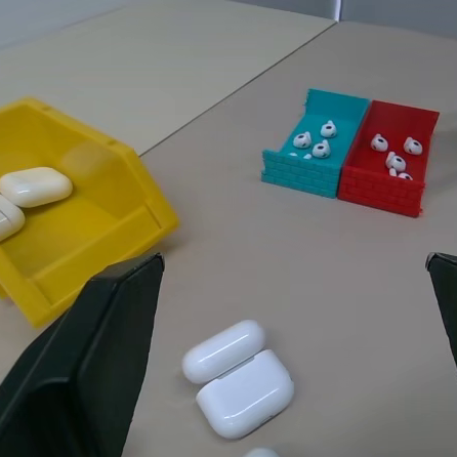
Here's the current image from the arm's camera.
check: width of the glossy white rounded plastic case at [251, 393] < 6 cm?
Yes.

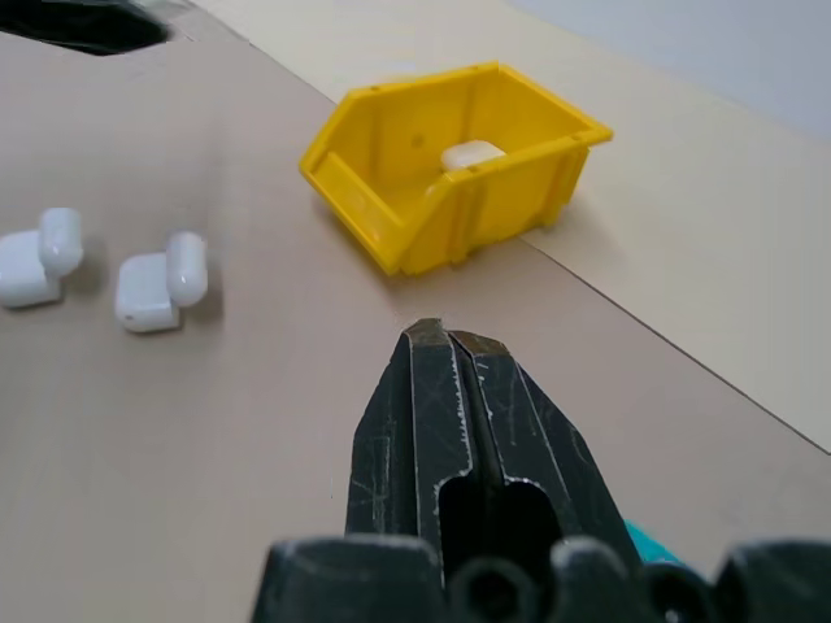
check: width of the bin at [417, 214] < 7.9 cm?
No.

